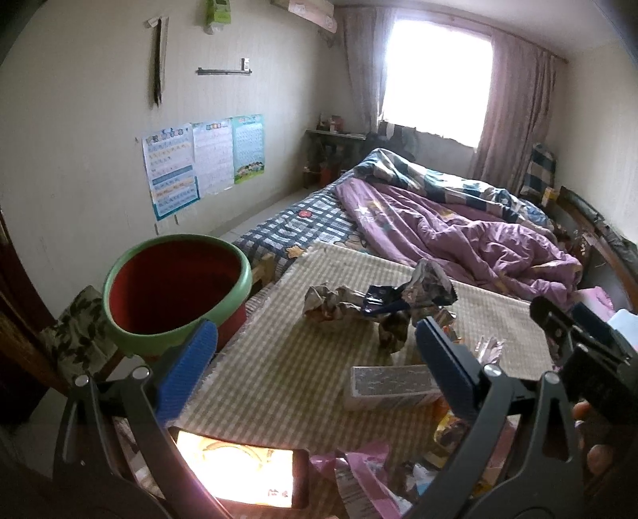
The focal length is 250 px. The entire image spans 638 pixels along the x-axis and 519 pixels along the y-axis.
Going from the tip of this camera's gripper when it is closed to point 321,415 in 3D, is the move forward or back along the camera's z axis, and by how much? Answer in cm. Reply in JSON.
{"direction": "forward", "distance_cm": 9.7}

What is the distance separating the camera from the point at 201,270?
1.370 feet

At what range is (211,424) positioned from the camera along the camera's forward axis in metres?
0.201

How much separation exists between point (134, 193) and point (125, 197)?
0.213 feet

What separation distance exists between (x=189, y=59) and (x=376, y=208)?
1.547 m

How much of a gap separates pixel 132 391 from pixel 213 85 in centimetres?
187.2

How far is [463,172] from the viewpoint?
92.44 inches

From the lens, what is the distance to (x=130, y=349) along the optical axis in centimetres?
21.0

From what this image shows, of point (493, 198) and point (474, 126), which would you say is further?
point (474, 126)

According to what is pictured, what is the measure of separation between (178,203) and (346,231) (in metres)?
1.150

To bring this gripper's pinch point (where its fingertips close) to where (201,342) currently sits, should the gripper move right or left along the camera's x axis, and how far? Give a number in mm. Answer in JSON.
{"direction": "left", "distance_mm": 48}

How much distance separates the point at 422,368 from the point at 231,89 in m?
1.974

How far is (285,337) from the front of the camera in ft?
1.033

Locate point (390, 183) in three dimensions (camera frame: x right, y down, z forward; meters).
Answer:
(0.518, -0.476, 1.640)

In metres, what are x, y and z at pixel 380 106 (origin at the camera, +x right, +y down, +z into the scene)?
(0.711, -1.627, 2.372)

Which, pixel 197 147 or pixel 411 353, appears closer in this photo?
pixel 411 353

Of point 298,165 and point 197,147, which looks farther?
point 298,165

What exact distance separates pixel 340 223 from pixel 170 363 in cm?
124.8

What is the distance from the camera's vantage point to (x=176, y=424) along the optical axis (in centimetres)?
19.0

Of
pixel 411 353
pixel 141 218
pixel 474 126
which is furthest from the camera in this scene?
pixel 474 126

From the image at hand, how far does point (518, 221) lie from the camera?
1.204 meters

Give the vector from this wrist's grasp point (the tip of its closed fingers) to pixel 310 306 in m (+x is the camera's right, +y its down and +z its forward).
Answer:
(-0.008, 0.037, 0.185)

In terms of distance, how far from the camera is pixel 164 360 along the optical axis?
0.071 meters

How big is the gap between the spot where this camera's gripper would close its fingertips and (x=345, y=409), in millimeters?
179

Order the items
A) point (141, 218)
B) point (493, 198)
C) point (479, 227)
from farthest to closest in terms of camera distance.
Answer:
point (493, 198) → point (141, 218) → point (479, 227)

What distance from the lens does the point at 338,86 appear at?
8.215 feet

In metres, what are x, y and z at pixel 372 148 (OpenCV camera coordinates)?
(0.604, -1.127, 2.494)
